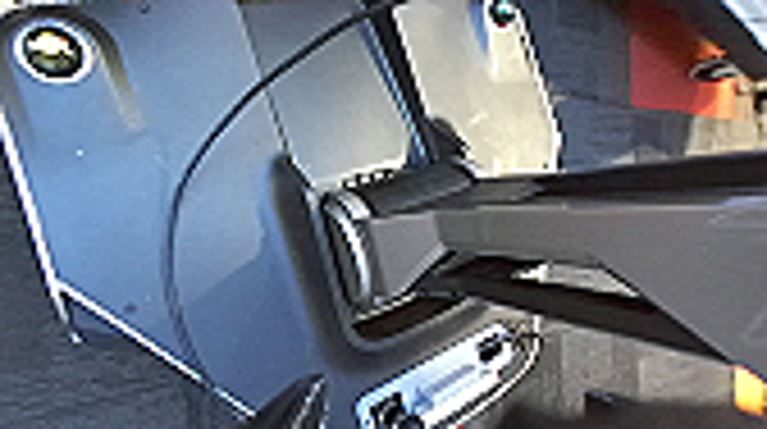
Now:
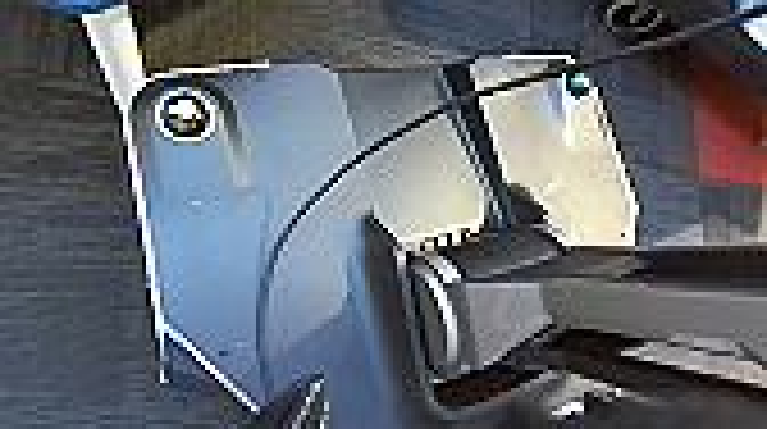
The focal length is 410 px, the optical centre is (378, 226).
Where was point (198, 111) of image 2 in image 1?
[68, 47]
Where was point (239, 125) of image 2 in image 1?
[123, 62]
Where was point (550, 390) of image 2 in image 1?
[467, 317]
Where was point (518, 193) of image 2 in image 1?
[440, 129]
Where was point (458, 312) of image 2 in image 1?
[367, 247]
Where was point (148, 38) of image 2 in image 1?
out of view
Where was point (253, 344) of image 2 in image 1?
[162, 297]
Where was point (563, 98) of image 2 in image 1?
[486, 25]
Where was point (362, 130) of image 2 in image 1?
[266, 64]
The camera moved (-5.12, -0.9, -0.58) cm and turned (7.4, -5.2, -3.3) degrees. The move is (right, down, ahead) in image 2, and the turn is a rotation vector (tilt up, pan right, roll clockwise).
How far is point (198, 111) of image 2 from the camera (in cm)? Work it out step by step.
Same point in image 1: (68, 47)
Lens distortion: small
Corrected for the turn = (68, 47) rotated by (-7.4, 5.2, 3.3) degrees = (143, 101)
Disparity in x = 143 - 198 = -55 px
Pixels from centre = 143 - 378 = -235 px
Depth = (focal length * move right - pixels from centre * move ahead) / disparity = (410 * (-5.12) - (-235) * (-0.58)) / (-55) = (-2099.2 - 136.3) / (-55) = -2235.5 / (-55) = 40.6 cm
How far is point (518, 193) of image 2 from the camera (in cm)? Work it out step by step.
Same point in image 1: (440, 129)
Lens distortion: small
Corrected for the turn = (440, 129) rotated by (-7.4, 5.2, 3.3) degrees = (481, 187)
Disparity in x = 481 - 518 = -37 px
Pixels from centre = 481 - 378 = 103 px
Depth = (focal length * move right - pixels from centre * move ahead) / disparity = (410 * (-5.12) - 103 * (-0.58)) / (-37) = (-2099.2 - (-59.74)) / (-37) = -2039.46 / (-37) = 55.1 cm
